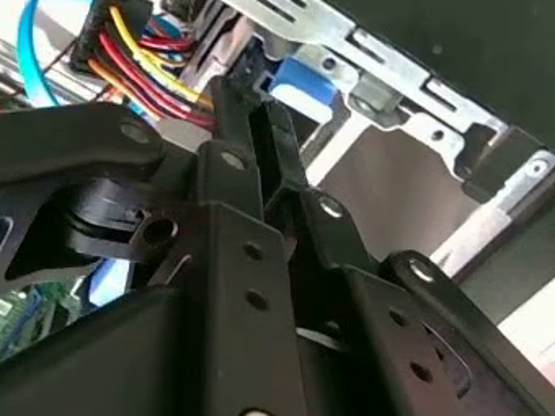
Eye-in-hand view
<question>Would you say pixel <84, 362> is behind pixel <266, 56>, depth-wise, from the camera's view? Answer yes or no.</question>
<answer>no</answer>
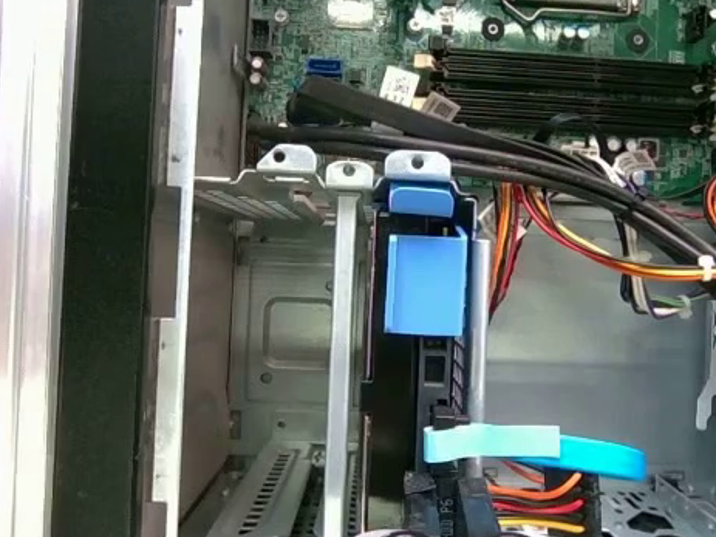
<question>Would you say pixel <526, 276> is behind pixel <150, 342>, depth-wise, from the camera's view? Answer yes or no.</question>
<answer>yes</answer>
